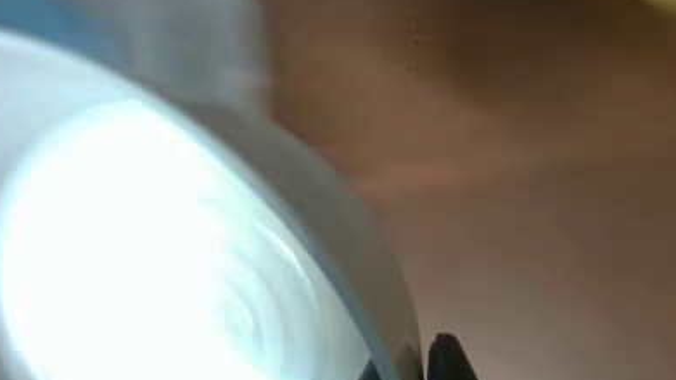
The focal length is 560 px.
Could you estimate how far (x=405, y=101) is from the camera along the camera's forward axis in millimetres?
339

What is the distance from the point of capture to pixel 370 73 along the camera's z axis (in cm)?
35.0

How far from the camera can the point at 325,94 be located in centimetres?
36.2

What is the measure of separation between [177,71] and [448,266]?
0.770 ft

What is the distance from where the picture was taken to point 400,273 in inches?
12.96

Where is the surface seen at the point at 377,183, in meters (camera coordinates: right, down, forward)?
(0.025, -0.004, 0.342)

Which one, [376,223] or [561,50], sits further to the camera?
[376,223]

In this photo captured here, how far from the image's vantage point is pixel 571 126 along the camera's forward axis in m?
0.297

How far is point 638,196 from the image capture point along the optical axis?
280 mm

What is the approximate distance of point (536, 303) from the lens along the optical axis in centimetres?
29.7

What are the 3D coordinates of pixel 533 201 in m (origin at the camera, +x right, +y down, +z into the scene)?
(0.109, 0.006, 0.303)

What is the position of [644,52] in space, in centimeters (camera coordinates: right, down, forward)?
(16.7, -7.5, 28.4)

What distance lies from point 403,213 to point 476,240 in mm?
46

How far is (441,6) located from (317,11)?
0.084 metres

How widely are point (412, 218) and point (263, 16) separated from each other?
0.173 meters

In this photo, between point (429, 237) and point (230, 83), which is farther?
point (230, 83)

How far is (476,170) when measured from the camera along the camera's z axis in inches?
12.50

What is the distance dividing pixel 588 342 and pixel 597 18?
17.9 cm

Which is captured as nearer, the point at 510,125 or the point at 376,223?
the point at 510,125

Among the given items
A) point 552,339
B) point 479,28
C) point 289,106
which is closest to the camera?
point 552,339

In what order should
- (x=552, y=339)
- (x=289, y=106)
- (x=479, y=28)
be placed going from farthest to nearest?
(x=289, y=106), (x=479, y=28), (x=552, y=339)

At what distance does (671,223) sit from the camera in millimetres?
271

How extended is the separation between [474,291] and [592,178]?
90 millimetres
